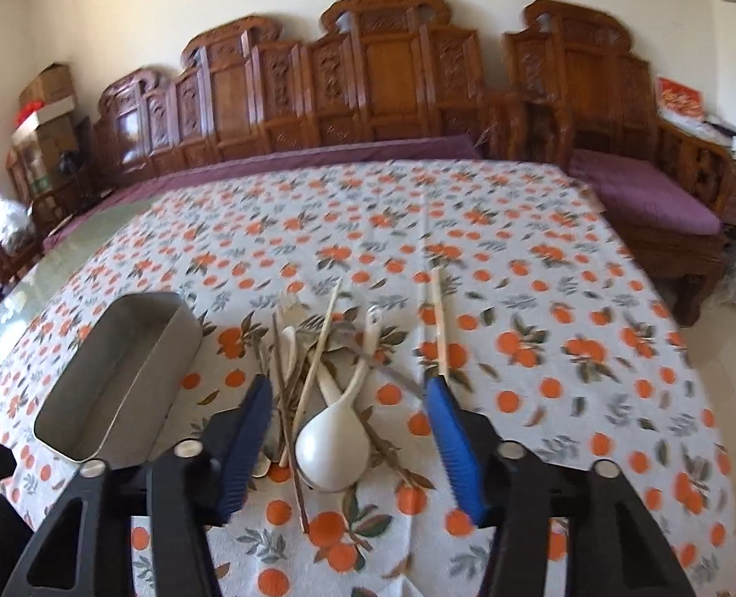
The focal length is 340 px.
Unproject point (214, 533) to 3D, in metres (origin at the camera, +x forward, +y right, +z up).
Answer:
(0.182, -0.107, -0.168)

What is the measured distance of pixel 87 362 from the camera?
0.907 ft

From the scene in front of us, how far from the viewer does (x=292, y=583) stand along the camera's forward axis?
0.157 metres

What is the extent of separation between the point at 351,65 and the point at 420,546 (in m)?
1.443

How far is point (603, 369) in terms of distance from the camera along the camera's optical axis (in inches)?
9.95

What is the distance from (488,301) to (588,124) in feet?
4.093

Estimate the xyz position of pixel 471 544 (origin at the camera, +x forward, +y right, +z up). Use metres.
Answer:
(0.169, 0.068, -0.156)

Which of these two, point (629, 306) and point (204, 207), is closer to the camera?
point (629, 306)

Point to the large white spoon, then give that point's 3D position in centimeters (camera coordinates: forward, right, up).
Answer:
(331,451), at (21.1, -2.3, -10.2)

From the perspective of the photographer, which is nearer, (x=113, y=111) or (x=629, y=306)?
(x=629, y=306)

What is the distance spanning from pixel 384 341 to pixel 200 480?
0.840 ft

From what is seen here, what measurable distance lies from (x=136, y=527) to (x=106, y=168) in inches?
84.93

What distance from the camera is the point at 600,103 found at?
974mm

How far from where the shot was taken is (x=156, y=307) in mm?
341

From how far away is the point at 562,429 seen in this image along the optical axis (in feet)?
0.721

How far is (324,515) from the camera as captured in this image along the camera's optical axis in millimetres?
196

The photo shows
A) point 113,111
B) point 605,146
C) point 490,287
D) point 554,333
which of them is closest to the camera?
point 554,333

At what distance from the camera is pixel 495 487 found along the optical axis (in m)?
0.066

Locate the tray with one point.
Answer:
(69,437)
